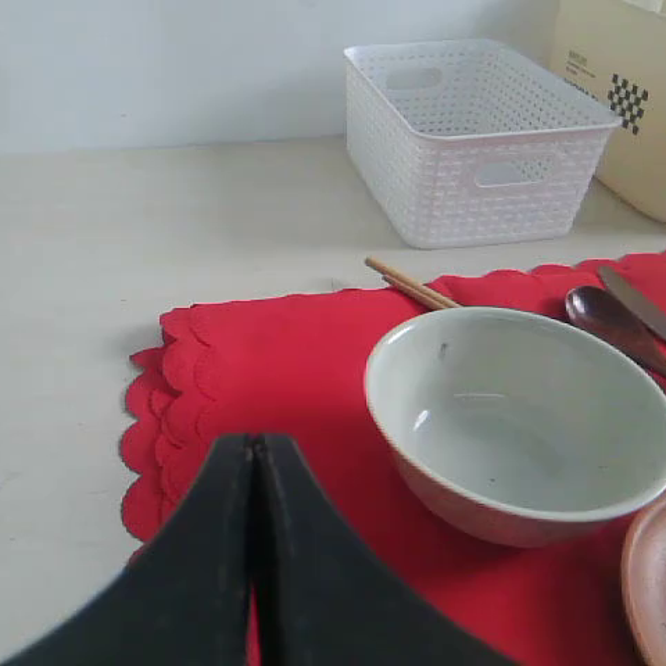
the red cloth at x=268, y=364 forward offset from the jaw tips along the gripper's axis (m): 0.252
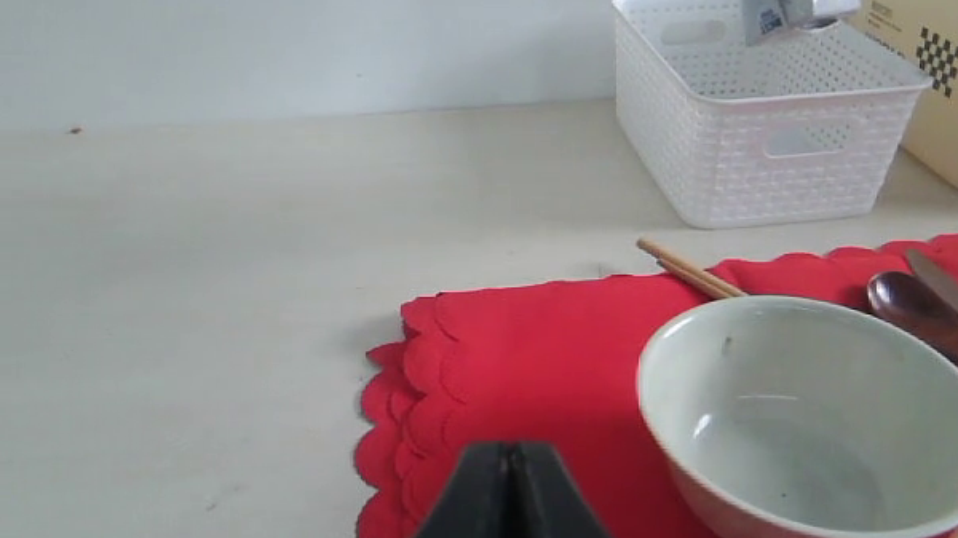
the red cloth at x=526, y=358 forward offset from the jaw tips along the gripper's axis (m): 0.254
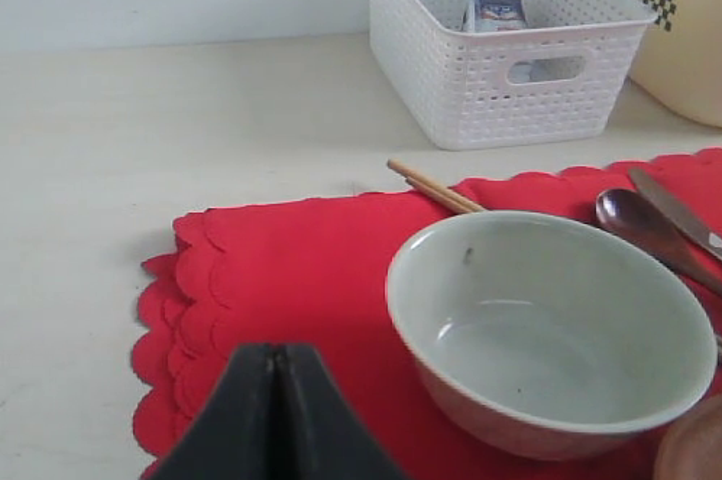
the red cloth at x=290, y=268 forward offset from the jaw tips along the gripper's axis (m): 0.255
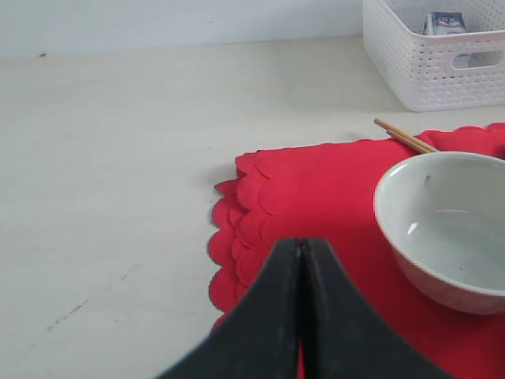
the bowl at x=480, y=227 forward offset from the jaw tips along the gripper's axis (m): 0.207
